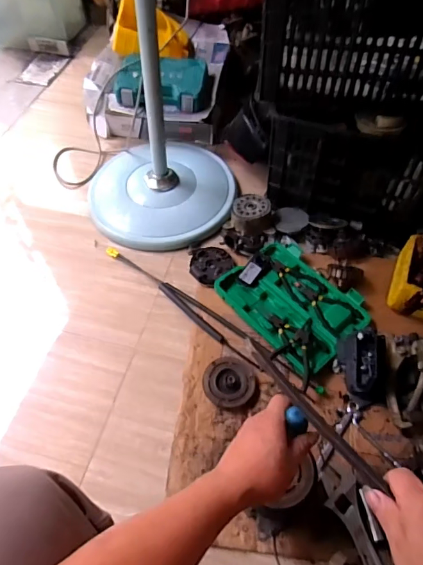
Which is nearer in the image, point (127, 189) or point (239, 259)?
point (239, 259)

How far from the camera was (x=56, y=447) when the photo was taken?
830 mm

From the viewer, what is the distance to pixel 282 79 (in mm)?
929

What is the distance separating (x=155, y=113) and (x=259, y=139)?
0.333m

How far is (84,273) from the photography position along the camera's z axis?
1087mm

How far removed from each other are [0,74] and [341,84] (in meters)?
1.352

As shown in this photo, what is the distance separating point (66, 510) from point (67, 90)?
5.152 ft

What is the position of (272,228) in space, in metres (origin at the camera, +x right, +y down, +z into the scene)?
(0.155, -0.138, 1.105)

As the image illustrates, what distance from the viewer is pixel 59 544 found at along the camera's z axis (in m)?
0.355

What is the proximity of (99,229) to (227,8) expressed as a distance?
0.913 m

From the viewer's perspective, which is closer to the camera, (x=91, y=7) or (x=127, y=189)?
(x=127, y=189)

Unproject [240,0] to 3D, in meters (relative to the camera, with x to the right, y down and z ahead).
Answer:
(0.098, -0.946, 1.444)

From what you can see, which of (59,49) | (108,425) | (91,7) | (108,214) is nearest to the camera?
(108,425)

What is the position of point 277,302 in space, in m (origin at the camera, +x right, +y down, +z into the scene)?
(0.148, 0.044, 0.981)

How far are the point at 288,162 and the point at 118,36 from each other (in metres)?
0.700

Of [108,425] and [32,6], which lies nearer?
[108,425]

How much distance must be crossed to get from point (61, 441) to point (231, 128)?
0.917m

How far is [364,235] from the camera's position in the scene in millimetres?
1086

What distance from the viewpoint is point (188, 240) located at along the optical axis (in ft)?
3.640

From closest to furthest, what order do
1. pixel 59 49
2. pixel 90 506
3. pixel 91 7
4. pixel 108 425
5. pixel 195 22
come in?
pixel 90 506, pixel 108 425, pixel 195 22, pixel 59 49, pixel 91 7

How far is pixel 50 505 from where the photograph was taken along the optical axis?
369mm

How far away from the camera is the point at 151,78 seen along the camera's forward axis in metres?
0.917

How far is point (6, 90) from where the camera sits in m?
1.572
